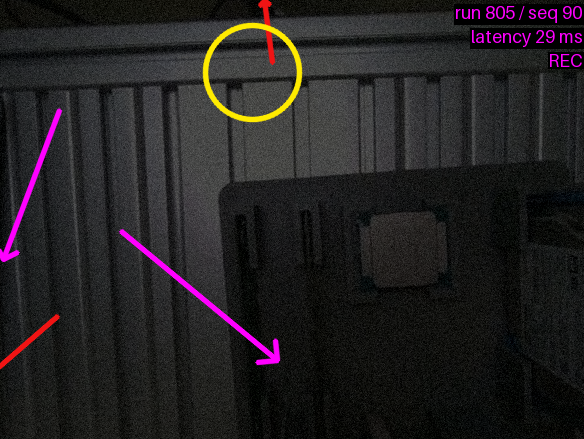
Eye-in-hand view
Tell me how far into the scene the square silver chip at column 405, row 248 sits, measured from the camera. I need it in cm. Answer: About 26.5 cm.
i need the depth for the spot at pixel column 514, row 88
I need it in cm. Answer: About 28.1 cm.
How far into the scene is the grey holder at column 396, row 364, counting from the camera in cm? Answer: About 28.0 cm.
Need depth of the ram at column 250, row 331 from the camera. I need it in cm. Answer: About 26.4 cm.
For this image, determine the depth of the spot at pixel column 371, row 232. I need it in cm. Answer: About 26.6 cm.
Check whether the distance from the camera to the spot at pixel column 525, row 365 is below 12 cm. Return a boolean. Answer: False
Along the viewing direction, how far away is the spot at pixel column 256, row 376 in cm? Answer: About 27.4 cm.
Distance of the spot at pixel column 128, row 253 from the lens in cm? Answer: About 29.2 cm.
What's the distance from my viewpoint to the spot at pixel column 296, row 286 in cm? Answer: About 28.1 cm.
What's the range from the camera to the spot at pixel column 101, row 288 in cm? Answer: About 29.3 cm.
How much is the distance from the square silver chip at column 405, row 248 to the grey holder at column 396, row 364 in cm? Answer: About 7.3 cm.
